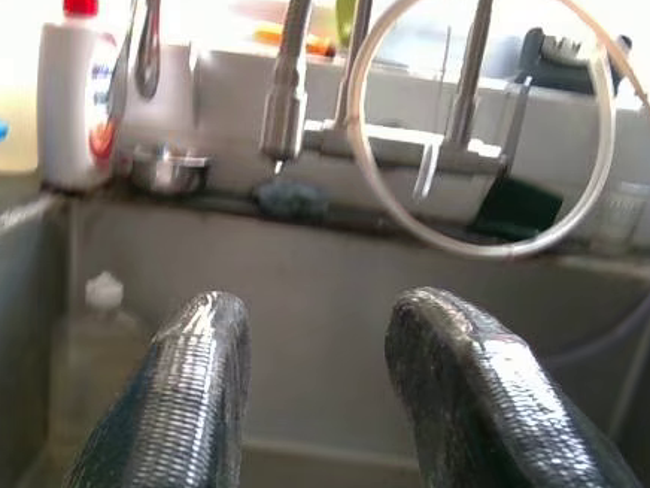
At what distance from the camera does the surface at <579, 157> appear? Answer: Its depth is about 559 millimeters.
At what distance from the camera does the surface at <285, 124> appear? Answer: Its depth is about 323 millimeters.
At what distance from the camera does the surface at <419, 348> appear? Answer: Its depth is about 87 millimeters.
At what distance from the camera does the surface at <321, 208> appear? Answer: Its depth is about 523 millimeters.
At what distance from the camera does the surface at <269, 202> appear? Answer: Its depth is about 513 millimeters.
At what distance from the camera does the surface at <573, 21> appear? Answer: Its depth is about 574 millimeters.
